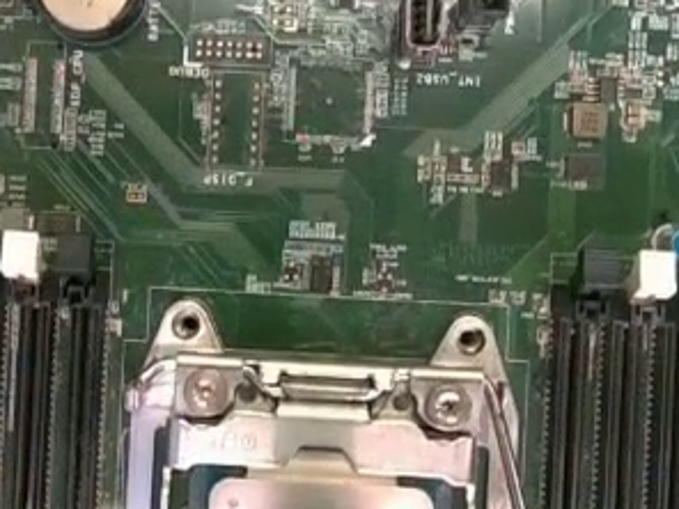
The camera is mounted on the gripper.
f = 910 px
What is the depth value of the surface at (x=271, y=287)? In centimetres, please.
18.0 centimetres from the camera.
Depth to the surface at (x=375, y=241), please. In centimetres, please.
It's 18.1 centimetres away.
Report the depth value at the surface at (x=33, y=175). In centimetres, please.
It's 17.7 centimetres away.
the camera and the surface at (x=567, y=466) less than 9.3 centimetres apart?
No
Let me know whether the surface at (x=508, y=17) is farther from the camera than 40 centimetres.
No
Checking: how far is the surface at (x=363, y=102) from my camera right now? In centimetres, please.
18.1 centimetres.
